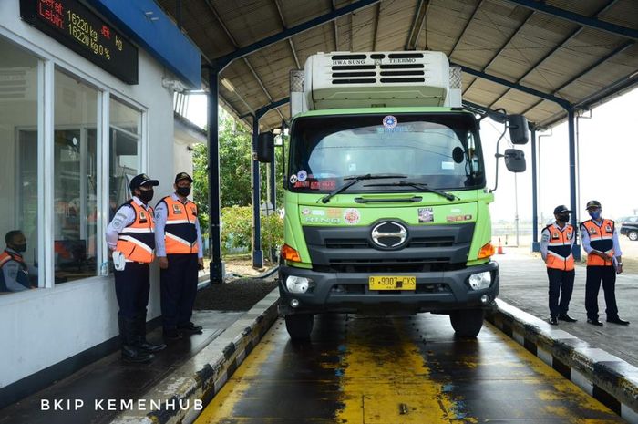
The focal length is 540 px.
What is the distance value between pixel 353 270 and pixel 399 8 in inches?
445

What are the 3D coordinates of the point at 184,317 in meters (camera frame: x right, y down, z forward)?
(-1.61, 1.26, 6.42)

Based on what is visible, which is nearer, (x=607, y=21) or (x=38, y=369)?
(x=38, y=369)

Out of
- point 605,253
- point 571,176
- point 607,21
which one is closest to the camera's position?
point 605,253

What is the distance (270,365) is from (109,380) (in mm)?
1668

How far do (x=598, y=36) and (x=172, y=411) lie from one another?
13.5m

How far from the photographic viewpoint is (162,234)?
5898mm

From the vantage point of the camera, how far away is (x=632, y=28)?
12.2 meters

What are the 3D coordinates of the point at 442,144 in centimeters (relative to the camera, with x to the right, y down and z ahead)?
(131, -71, 568)

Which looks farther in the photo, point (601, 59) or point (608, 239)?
point (601, 59)

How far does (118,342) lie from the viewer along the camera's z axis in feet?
19.0

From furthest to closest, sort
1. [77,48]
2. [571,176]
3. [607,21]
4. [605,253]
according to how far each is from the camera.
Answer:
[571,176] → [607,21] → [605,253] → [77,48]

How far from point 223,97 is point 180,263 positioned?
10.6m

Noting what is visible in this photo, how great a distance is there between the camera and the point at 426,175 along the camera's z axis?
5.51 m

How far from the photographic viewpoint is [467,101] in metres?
20.7

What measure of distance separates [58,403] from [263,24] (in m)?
9.90

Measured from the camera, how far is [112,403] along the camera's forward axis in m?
4.00

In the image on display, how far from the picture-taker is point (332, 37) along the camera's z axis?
15.1 meters

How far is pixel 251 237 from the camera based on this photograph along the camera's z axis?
20.4 meters

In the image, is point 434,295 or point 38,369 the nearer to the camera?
point 38,369

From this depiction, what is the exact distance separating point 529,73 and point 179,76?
12648 mm

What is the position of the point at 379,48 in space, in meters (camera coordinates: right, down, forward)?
(2.07, -5.58, 18.34)

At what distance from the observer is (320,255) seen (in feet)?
17.5
